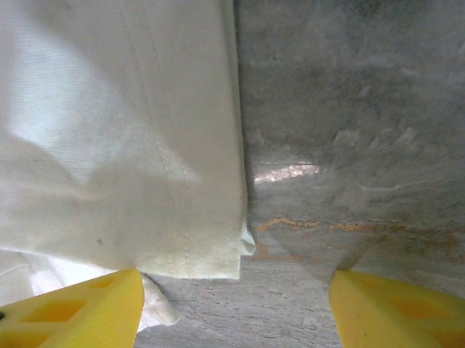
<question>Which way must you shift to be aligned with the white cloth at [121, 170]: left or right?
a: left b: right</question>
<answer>a</answer>
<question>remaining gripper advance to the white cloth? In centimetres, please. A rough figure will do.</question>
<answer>1 cm</answer>
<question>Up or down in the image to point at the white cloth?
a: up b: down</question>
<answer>a</answer>
